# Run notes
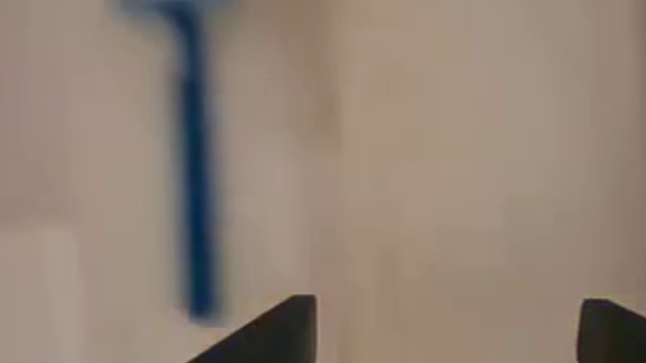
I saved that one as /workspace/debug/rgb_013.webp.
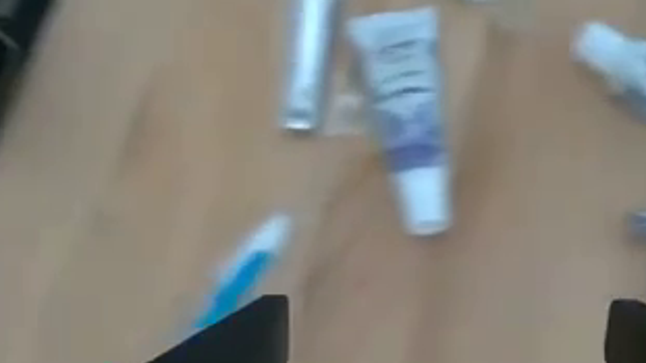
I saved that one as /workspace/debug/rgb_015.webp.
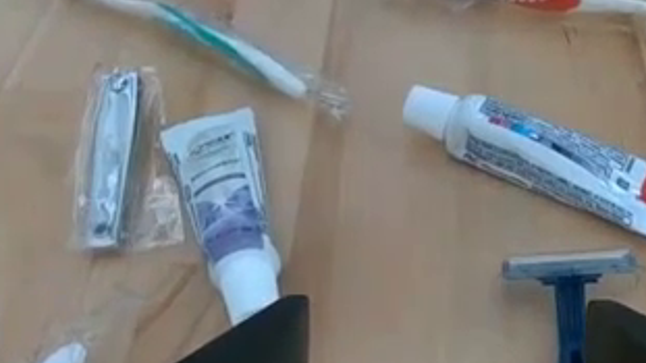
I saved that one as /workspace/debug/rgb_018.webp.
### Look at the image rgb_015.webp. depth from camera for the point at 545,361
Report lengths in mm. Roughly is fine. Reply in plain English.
239 mm, roughly.

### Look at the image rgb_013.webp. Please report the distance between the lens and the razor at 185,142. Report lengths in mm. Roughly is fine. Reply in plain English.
240 mm, roughly.

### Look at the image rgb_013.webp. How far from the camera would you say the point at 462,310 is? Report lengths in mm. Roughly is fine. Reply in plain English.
I'd say 229 mm.

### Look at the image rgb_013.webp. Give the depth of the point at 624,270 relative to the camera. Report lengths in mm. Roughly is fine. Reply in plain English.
I'd estimate 226 mm.

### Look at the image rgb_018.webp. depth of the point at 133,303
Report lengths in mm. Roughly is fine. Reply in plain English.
The depth is 228 mm.

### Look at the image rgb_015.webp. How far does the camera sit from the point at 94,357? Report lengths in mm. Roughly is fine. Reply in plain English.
Looks like 266 mm.

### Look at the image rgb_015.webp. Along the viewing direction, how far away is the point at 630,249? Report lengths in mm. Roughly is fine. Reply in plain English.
The depth is 248 mm.

